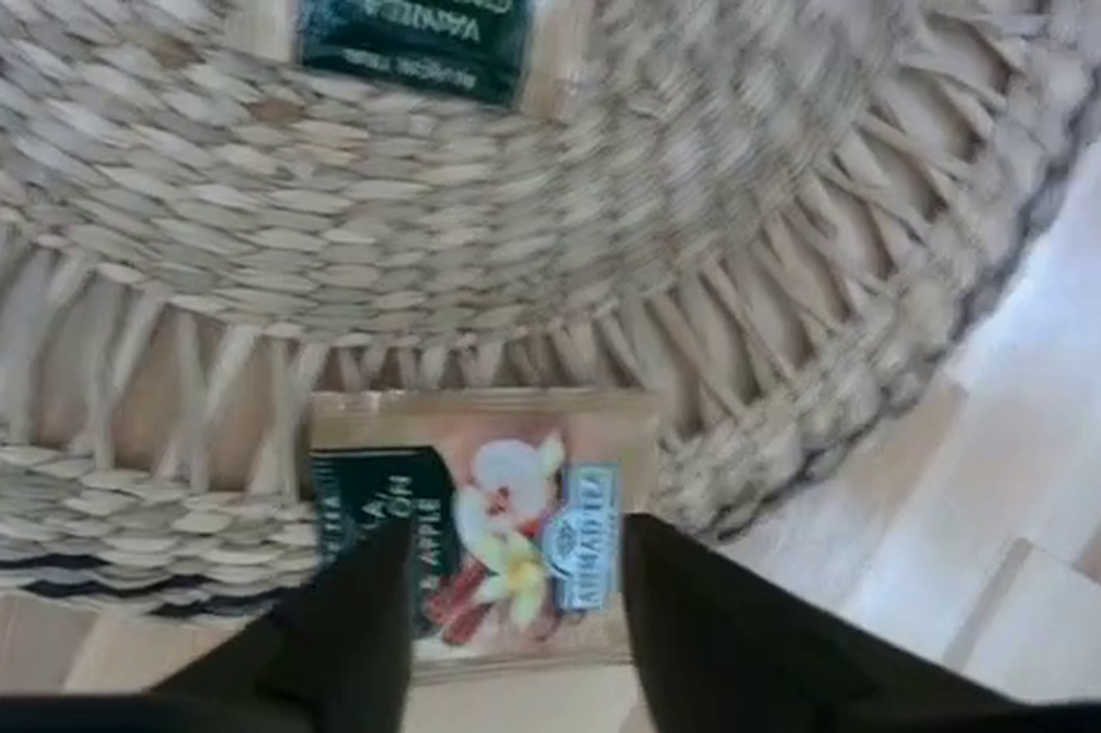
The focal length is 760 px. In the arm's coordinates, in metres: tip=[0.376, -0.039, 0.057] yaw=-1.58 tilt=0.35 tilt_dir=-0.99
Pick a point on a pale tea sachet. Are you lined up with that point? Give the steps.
Pale tea sachet: at (481, 495)
Where the gripper would land: (422, 471)
Gap right in the image: about 0.013 m
Gap up in the image: about -0.007 m
Image right, in the arm's axes = (cos(yaw), sin(yaw)) = (cos(-1.58), sin(-1.58)) = (-0.009, -1.000)
Image up, in the arm's axes = (-sin(yaw), cos(yaw)) = (1.000, -0.009)
Move = gap right * image right + gap up * image up = 0.013 * (-0.009, -1.000) + (-0.007) * (1.000, -0.009) = (-0.007, -0.013) m
Target = tip + move = (0.376, -0.039) + (-0.007, -0.013) = (0.369, -0.052) m
Distance to move = sqrt((-0.007)^2 + (-0.013)^2) = 0.015 m
Lined up (within 0.02 m)? 0.015 < 0.02, so yes
